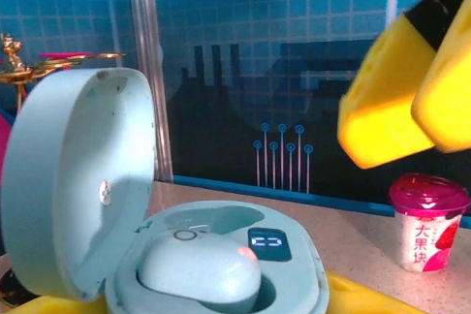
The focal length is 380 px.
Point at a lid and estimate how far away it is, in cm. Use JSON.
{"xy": [80, 157], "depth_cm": 7.5}
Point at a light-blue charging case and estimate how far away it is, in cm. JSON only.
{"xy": [78, 230], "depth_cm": 7.2}
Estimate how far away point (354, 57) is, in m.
0.661
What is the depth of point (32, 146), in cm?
4.8
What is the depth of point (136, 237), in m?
0.082
